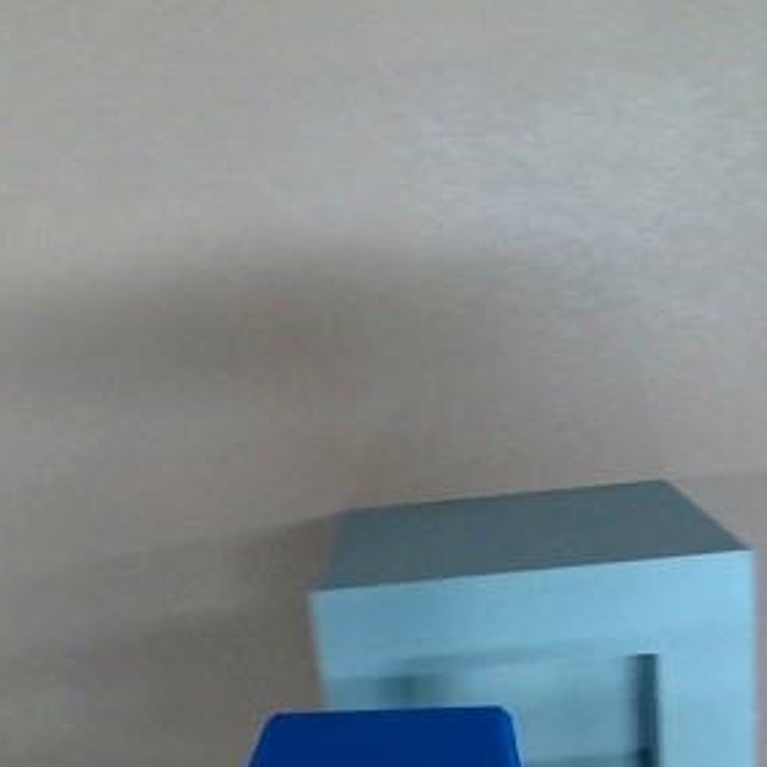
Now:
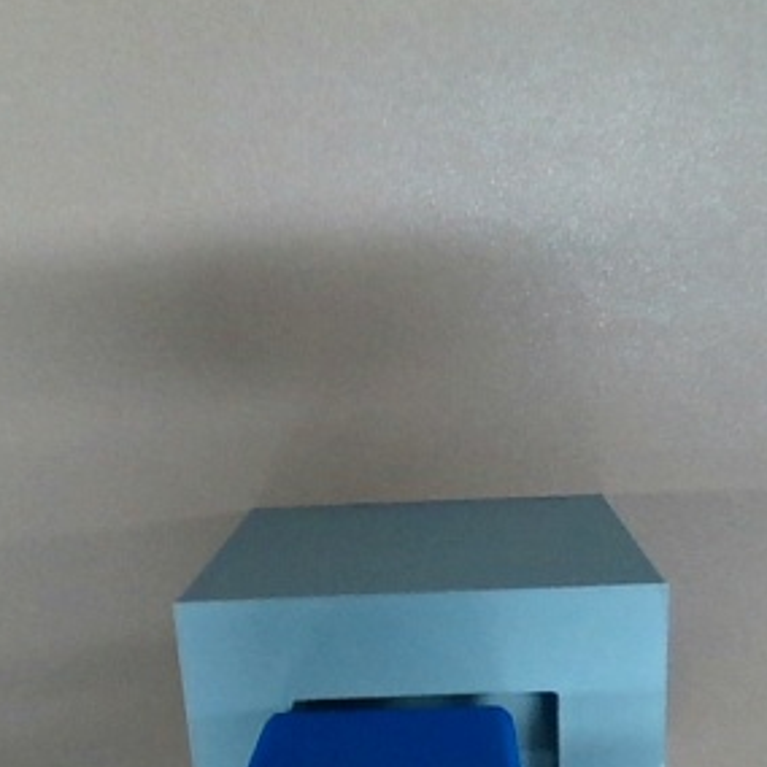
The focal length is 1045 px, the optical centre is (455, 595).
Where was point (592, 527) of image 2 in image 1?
[664, 508]
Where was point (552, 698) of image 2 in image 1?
[651, 659]
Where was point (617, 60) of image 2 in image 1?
[661, 82]
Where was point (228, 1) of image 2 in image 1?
[306, 48]
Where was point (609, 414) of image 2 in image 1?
[667, 405]
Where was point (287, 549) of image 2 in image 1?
[390, 542]
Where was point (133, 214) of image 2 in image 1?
[225, 245]
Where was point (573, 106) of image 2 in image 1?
[624, 126]
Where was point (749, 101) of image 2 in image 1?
out of view
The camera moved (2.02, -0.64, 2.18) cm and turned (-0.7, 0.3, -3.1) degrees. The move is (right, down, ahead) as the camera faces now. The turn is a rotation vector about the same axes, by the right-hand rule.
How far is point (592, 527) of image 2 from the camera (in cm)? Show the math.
Same point in image 1: (664, 508)
Lens distortion: small
Corrected for the turn = (664, 508) rotated by (0.7, -0.3, 3.1) degrees = (663, 507)
Shift in x = 663 - 592 = 71 px
Pixels from centre = 663 - 455 = 208 px
Depth = (focal length × move right - pixels from centre × move ahead) / shift = (1045 × 2.02 - 208 × 2.18) / 71 = (2110.9 - 453.44) / 71 = 1657.46 / 71 = 23.3 cm
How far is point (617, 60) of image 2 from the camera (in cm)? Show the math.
Same point in image 1: (661, 82)
Lens distortion: small
Corrected for the turn = (661, 82) rotated by (0.7, -0.3, 3.1) degrees = (684, 78)
Shift in x = 684 - 617 = 67 px
Pixels from centre = 684 - 455 = 229 px
Depth = (focal length × move right - pixels from centre × move ahead) / shift = (1045 × 2.02 - 229 × 2.18) / 67 = (2110.9 - 499.22) / 67 = 1611.68 / 67 = 24.1 cm
